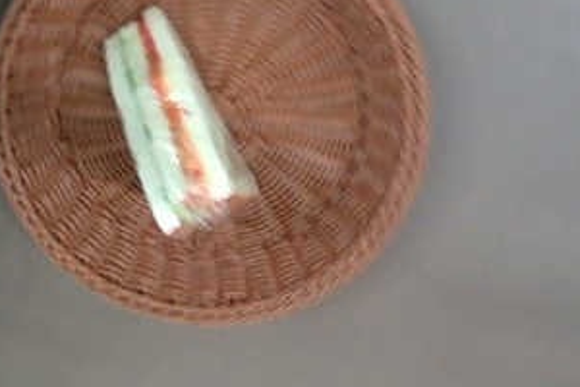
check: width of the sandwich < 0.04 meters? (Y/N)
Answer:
N.
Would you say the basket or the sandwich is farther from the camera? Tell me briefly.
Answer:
Of the basket and the sandwich, the camera is farther from the basket.
